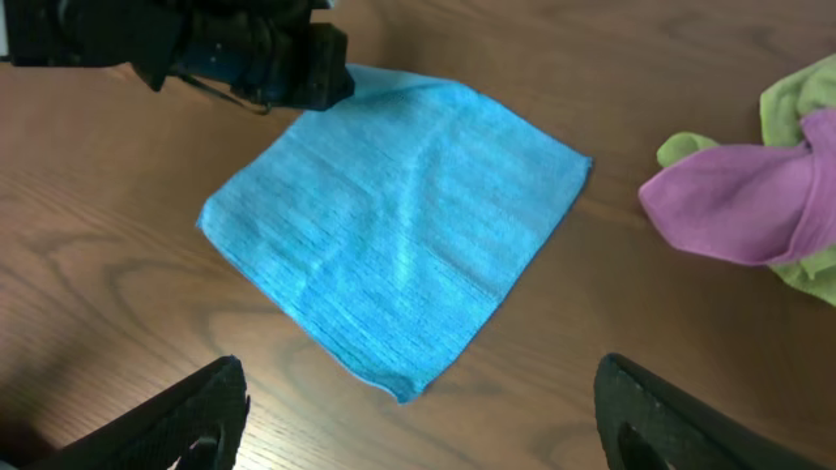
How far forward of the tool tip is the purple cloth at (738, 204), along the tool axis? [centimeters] 26.1
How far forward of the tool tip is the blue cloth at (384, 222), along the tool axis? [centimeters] 31.4
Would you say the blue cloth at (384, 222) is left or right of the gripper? left
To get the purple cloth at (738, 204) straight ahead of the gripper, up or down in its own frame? down
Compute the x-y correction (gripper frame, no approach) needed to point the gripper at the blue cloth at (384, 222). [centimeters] left 3.1; down 9.3
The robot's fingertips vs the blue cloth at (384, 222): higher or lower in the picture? lower
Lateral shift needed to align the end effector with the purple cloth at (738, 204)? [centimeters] right 27.1
